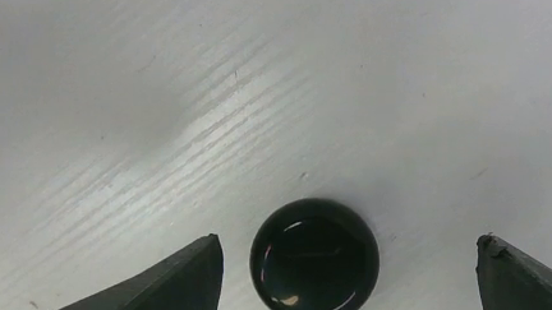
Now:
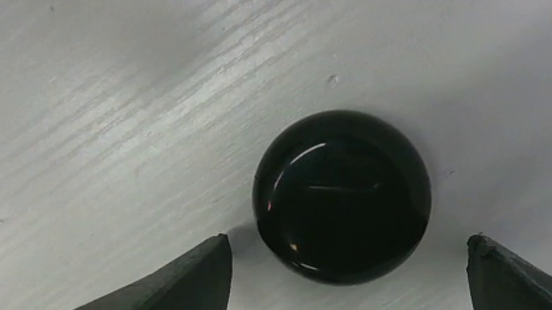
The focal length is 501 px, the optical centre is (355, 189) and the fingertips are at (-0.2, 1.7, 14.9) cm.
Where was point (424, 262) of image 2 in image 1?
[381, 306]
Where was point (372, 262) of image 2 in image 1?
[341, 305]
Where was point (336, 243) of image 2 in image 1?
[312, 294]
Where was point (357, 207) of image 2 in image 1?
[325, 267]
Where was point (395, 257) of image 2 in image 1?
[357, 301]
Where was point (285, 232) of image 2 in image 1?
[274, 290]
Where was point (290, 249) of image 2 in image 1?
[278, 302]
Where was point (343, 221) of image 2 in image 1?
[316, 277]
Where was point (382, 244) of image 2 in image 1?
[345, 293]
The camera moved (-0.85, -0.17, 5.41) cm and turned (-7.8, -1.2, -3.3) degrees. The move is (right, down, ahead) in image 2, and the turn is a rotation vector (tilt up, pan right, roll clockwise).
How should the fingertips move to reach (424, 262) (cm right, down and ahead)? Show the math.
Match in image 1: (381, 306)
Lens distortion: small
With the camera's turn undone = (381, 306) rotated by (7.8, 1.2, 3.3) degrees = (386, 238)
Parallax in x = 386 − 424 = -38 px
Pixels from centre = 386 − 355 = 31 px
Depth = (focal length × move right − pixels from centre × move ahead) ÷ parallax = (501 × (-0.85) − 31 × 5.41) ÷ (-38) = (-425.85 − 167.71) ÷ (-38) = -593.56 ÷ (-38) = 15.6 cm
Right of the camera = (x − centre x) × depth ÷ focal length = (424 − 355) × 15.6 ÷ 501 = 2.1 cm
Down from the camera = (y − centre y) × depth ÷ focal length = (262 − 189) × 15.6 ÷ 501 = 2.3 cm
Offset = (right, down, depth) − fingertips = (2.1, 2.3, 15.6) − (-0.2, 1.7, 14.9) = (2.3, 0.6, 0.7) cm
Between the fingers? maybe
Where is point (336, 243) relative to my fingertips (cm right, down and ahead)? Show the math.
Match in image 1: (312, 294)
Lens distortion: small
With the camera's turn undone = (312, 294) rotated by (7.8, 1.2, 3.3) degrees = (319, 222)
Parallax in y = 222 − 243 = -21 px
Pixels from centre = 222 − 189 = 33 px
Depth = (focal length × move down − pixels from centre × move ahead) ÷ parallax = (501 × (-0.17) − 33 × 5.41) ÷ (-21) = (-85.17 − 178.53) ÷ (-21) = -263.7 ÷ (-21) = 12.6 cm
Right of the camera = (x − centre x) × depth ÷ focal length = (336 − 355) × 12.6 ÷ 501 = -0.5 cm
Down from the camera = (y − centre y) × depth ÷ focal length = (243 − 189) × 12.6 ÷ 501 = 1.4 cm
Offset = (right, down, depth) − fingertips = (-0.5, 1.4, 12.6) − (-0.2, 1.7, 14.9) = (-0.3, -0.3, -2.3) cm
Between the fingers? no
